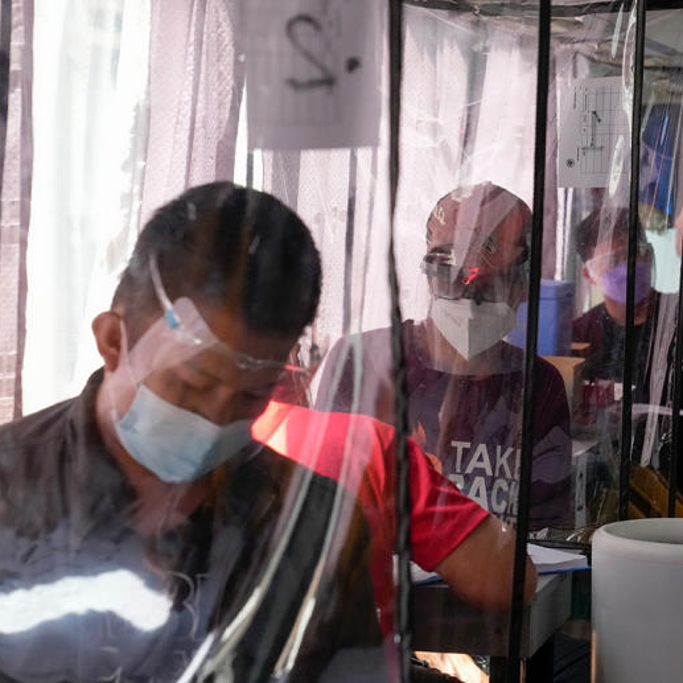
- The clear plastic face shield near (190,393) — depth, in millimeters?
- Around 1701 mm.
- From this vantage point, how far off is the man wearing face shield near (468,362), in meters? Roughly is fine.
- Around 2.38 m.
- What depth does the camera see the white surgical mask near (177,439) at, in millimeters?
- Around 1711 mm.
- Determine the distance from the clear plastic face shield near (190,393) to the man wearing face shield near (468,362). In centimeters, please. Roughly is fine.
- Around 71 cm.
